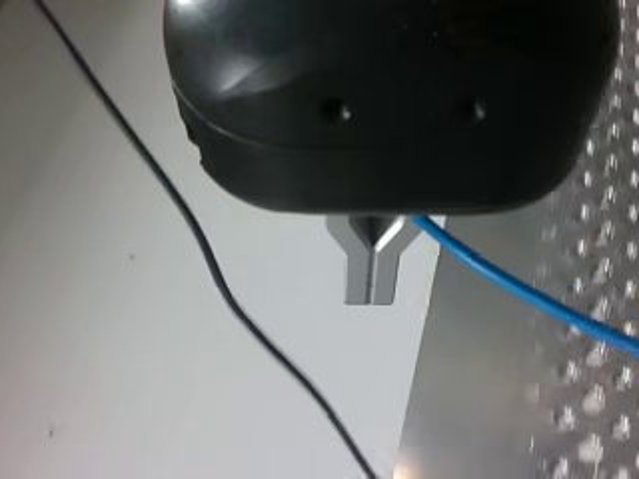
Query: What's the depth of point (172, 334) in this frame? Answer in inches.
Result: 48.6 in
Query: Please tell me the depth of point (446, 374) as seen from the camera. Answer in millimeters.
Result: 262 mm
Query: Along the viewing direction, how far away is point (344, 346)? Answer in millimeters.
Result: 1226 mm
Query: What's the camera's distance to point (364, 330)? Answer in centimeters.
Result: 123.2 cm
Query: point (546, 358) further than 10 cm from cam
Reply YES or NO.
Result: YES
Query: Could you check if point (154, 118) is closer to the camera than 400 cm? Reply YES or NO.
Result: YES
